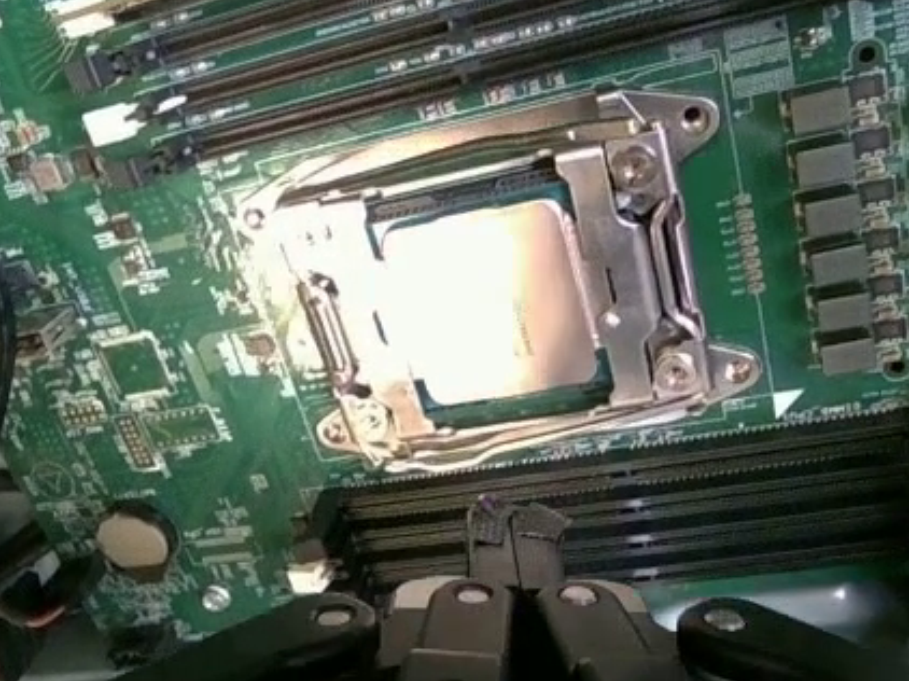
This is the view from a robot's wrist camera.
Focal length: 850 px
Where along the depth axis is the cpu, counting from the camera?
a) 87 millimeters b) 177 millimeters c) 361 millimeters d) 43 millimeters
b)
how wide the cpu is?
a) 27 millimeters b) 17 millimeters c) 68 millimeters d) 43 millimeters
d)
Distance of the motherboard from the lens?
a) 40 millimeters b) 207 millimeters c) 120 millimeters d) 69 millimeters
b)
